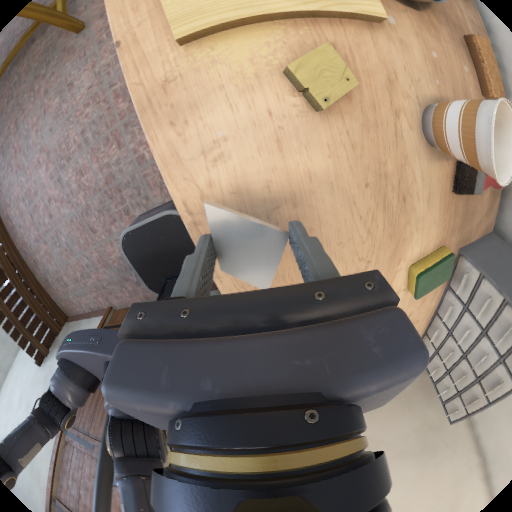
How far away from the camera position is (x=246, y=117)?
16.1 centimetres

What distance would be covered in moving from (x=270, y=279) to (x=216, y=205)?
0.080 m

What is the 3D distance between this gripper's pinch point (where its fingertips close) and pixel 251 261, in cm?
2.0

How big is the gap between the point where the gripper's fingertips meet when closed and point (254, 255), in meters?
0.014

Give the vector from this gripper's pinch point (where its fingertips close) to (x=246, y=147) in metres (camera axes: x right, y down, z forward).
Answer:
(-0.005, -0.090, 0.015)

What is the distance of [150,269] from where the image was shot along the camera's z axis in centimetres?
101.0

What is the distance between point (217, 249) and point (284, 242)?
2.10 inches

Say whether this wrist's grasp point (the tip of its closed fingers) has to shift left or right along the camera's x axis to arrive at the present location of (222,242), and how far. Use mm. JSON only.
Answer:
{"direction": "left", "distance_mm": 22}

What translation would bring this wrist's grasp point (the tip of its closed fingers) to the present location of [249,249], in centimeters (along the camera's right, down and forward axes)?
(-0.1, 0.9, -0.1)

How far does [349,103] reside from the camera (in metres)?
0.152

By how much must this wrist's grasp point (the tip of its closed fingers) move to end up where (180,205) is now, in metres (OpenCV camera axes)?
(-0.077, -0.040, 0.042)

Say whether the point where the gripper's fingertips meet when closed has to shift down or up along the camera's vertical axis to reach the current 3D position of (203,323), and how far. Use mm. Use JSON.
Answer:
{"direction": "down", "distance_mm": 38}

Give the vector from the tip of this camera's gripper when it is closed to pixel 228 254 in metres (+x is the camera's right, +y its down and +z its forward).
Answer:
(-0.018, 0.013, 0.000)

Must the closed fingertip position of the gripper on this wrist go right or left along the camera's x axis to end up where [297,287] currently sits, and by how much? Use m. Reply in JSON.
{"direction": "right", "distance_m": 0.019}

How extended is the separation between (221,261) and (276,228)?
0.171 feet

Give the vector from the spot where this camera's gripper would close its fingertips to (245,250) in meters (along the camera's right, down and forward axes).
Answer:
(-0.005, 0.010, -0.001)

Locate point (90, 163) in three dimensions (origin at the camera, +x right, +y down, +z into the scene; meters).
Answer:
(-1.003, -0.560, 0.866)

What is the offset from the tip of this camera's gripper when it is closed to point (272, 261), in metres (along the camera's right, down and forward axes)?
(0.017, 0.019, 0.006)

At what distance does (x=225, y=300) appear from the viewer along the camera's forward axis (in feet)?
0.248

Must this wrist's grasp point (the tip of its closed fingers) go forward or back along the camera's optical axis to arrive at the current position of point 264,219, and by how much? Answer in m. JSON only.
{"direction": "forward", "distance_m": 0.058}
